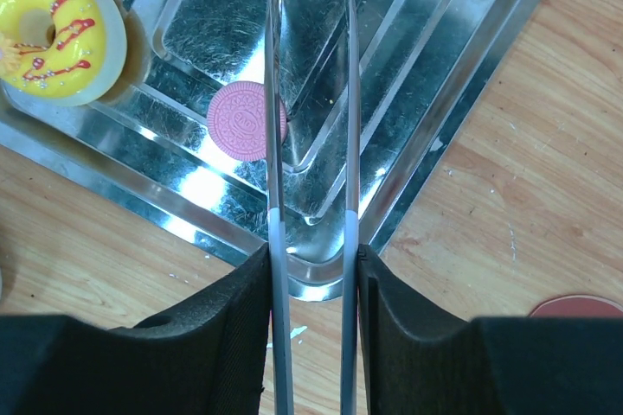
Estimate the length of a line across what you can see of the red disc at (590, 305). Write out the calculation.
Actual span ≈ 5.7 cm
Edge pixels: (538, 305), (621, 306)
Span in pixels = √((621 - 538)² + (306 - 305)²) = 83 px
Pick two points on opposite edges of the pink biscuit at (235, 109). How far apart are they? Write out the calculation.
Actual span ≈ 4.3 cm
Edge pixels: (235, 82), (237, 159)
Span in pixels = √((237 - 235)² + (159 - 82)²) = 77 px
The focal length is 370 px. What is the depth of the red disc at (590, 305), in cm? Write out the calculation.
Depth = focal length · actual span / span in pixels = 370 · 5.7 / 83 = 25.4 cm
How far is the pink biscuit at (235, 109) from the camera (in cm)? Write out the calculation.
Depth = focal length · actual span / span in pixels = 370 · 4.3 / 77 = 20.7 cm
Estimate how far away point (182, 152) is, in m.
0.220
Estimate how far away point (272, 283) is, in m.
0.130
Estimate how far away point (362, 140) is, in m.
0.220
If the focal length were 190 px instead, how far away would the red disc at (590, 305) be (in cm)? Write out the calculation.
Depth = focal length · actual span / span in pixels = 190 · 5.7 / 83 = 13.0 cm
